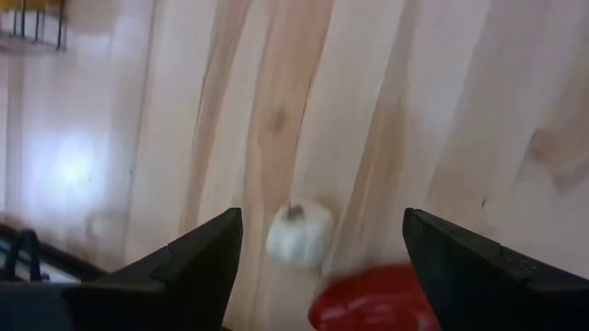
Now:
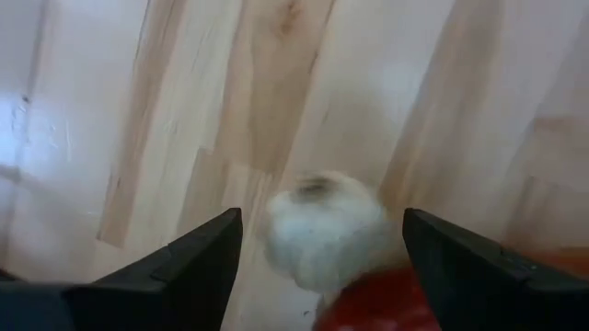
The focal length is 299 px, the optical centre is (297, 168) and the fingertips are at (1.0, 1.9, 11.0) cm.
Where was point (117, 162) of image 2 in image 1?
[184, 205]
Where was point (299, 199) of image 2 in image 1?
[287, 217]
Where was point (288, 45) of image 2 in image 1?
[280, 137]
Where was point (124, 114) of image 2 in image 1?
[188, 178]
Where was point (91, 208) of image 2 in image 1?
[170, 234]
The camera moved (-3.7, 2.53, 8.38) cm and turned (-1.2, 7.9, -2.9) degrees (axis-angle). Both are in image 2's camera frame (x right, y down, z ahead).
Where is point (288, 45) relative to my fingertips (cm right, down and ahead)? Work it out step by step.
Same point in image 1: (280, 137)
Lens distortion: small
With the camera's turn undone = (280, 137) rotated by (1.2, -7.9, 2.9) degrees = (240, 128)
Shift in y = 128 − 45 = 83 px
Pixels from centre = 128 − 168 = -40 px
Depth = (focal length × move down − pixels from centre × move ahead) ÷ shift = (299 × 2.53 − (-40) × 8.38) ÷ 83 = (756.47 − (-335.2)) ÷ 83 = 1091.67 ÷ 83 = 13.2 cm
Right of the camera = (x − centre x) × depth ÷ focal length = (288 − 297) × 13.2 ÷ 299 = -0.4 cm
Down from the camera = (y − centre y) × depth ÷ focal length = (45 − 168) × 13.2 ÷ 299 = -5.4 cm
Offset = (right, down, depth) − fingertips = (-0.4, -5.4, 13.2) − (1.0, 1.9, 11.0) = (-1.4, -7.3, 2.2) cm
Between the fingers? no
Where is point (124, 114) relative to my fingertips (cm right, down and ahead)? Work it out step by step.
Same point in image 1: (188, 178)
Lens distortion: small
With the camera's turn undone = (188, 178) rotated by (1.2, -7.9, 2.9) degrees = (138, 165)
Shift in y = 165 − 114 = 51 px
Pixels from centre = 165 − 168 = -3 px
Depth = (focal length × move down − pixels from centre × move ahead) ÷ shift = (299 × 2.53 − (-3) × 8.38) ÷ 51 = (756.47 − (-25.14)) ÷ 51 = 781.61 ÷ 51 = 15.3 cm
Right of the camera = (x − centre x) × depth ÷ focal length = (124 − 297) × 15.3 ÷ 299 = -8.9 cm
Down from the camera = (y − centre y) × depth ÷ focal length = (114 − 168) × 15.3 ÷ 299 = -2.8 cm
Offset = (right, down, depth) − fingertips = (-8.9, -2.8, 15.3) − (1.0, 1.9, 11.0) = (-9.9, -4.7, 4.3) cm
Between the fingers? no
